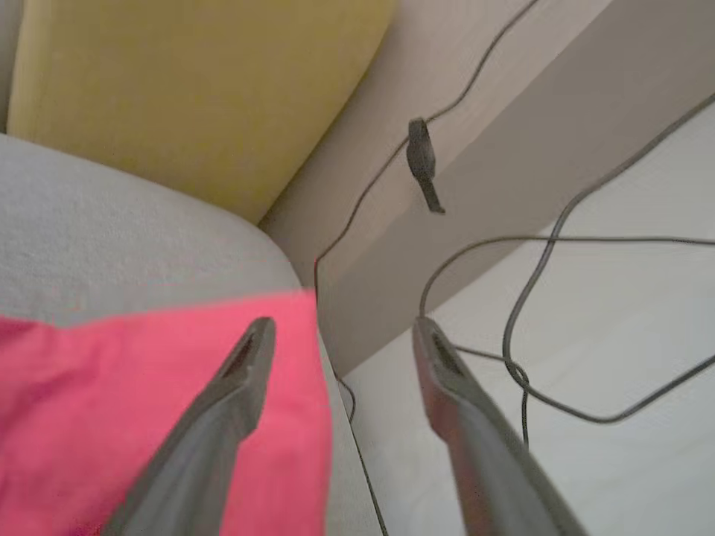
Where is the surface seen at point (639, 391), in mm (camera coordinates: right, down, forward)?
(282, 123, 365)

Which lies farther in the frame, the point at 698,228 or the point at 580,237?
the point at 580,237

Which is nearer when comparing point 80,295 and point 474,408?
point 474,408

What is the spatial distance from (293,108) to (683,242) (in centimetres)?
43.8

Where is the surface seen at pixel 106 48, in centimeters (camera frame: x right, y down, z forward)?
(-22.2, -19.6, 32.4)

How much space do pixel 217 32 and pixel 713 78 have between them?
498 millimetres

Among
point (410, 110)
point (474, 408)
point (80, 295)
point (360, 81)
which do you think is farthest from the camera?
point (360, 81)

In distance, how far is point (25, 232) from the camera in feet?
0.780

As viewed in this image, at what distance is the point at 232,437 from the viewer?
0.245 feet

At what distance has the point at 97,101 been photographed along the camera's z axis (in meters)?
0.351

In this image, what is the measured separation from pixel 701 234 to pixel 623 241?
0.067 meters

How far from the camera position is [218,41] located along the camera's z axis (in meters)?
0.353

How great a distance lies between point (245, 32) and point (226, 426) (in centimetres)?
39.0

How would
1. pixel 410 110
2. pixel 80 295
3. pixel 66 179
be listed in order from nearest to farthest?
pixel 80 295 < pixel 66 179 < pixel 410 110

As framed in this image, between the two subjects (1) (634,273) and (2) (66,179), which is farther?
(1) (634,273)

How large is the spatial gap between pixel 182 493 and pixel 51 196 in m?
0.320

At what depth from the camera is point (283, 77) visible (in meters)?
0.403

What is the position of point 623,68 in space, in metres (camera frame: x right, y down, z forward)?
(0.242, -0.181, 0.352)

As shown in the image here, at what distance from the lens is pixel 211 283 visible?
33.2 cm

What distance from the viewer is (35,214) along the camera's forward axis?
0.255m

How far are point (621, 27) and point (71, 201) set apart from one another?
1.544ft

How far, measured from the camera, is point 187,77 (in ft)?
1.195

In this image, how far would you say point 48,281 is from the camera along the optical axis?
22.4 cm
